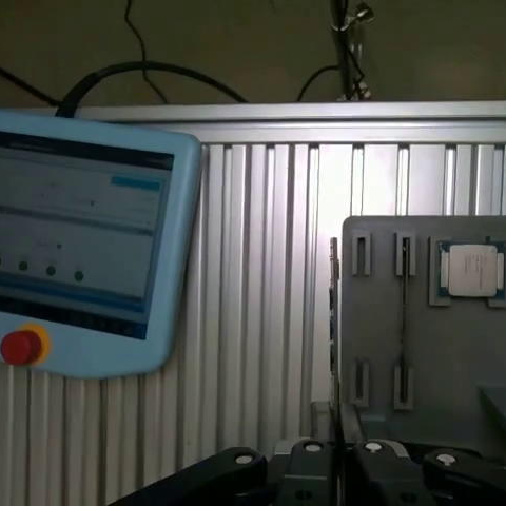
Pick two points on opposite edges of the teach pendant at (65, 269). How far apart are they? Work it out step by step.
Real size ≈ 22.6 cm
Edge pixels: (52, 372), (84, 121)
Size in pixels = √((84 - 52)² + (372 - 121)²) = 253 px
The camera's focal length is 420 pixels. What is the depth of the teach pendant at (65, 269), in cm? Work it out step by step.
Depth = focal length × real size / size in pixels = 420 × 22.6 / 253 = 37.5 cm
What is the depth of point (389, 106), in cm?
36.2
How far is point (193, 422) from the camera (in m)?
0.387
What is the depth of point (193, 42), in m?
1.196
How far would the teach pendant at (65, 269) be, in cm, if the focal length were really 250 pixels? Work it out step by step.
Depth = focal length × real size / size in pixels = 250 × 22.6 / 253 = 22.3 cm
